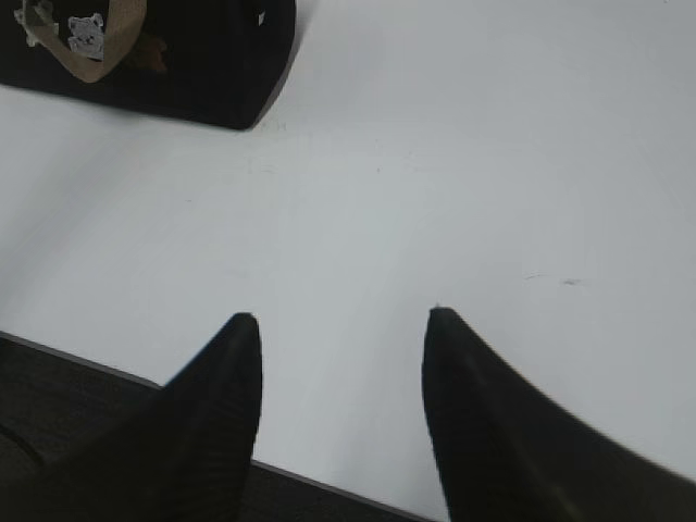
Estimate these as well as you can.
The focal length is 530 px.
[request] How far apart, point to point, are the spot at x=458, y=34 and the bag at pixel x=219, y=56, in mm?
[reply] ~258 millimeters
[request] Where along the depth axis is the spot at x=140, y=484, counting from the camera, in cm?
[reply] It's 6.1 centimeters away.
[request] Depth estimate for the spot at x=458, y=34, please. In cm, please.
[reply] Roughly 53.8 centimeters from the viewpoint.
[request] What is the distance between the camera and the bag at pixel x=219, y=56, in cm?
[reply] About 40.0 centimeters.
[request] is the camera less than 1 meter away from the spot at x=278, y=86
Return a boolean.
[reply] true
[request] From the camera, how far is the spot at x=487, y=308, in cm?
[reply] Roughly 37.5 centimeters from the viewpoint.
